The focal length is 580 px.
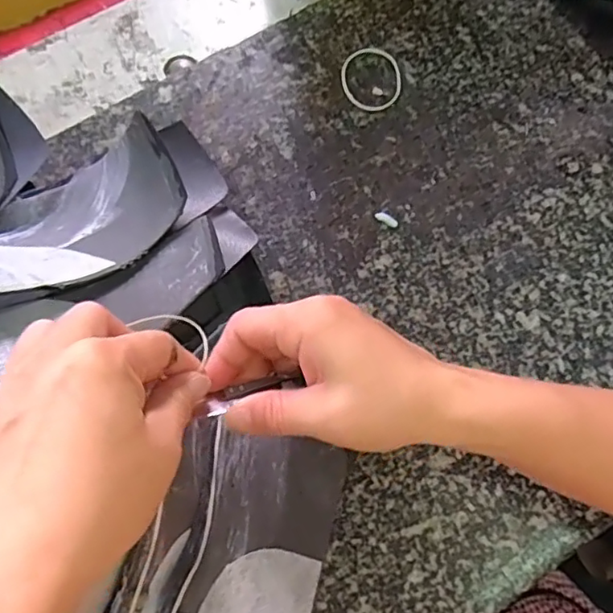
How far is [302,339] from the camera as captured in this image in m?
0.245

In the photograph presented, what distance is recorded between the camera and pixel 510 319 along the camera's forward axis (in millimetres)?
349

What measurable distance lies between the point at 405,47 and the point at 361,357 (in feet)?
0.898

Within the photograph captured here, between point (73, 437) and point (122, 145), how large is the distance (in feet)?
0.721

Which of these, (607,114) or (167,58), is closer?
(607,114)

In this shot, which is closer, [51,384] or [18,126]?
[51,384]

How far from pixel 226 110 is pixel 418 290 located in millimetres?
178

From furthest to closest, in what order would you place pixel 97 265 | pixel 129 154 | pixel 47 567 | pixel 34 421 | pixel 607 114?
1. pixel 607 114
2. pixel 129 154
3. pixel 97 265
4. pixel 34 421
5. pixel 47 567

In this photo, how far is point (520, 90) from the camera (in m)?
0.402

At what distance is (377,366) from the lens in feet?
0.778

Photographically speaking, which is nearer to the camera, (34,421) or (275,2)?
(34,421)

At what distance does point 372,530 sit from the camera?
309 millimetres

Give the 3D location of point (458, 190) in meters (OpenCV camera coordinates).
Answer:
(0.098, -0.075, 0.377)

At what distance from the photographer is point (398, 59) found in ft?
1.345

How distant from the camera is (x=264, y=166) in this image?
38.2 centimetres

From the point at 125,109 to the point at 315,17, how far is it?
5.99 inches

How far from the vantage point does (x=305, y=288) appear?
0.355 metres

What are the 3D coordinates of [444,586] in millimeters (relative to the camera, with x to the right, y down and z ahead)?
(71, 144, 300)

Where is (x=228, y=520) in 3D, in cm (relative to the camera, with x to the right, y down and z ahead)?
(-3.8, 10.3, 28.1)

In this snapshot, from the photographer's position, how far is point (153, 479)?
0.195 m

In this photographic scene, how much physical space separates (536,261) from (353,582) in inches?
8.49

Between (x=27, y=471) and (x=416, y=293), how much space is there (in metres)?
0.241

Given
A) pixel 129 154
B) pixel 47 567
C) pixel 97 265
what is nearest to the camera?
pixel 47 567
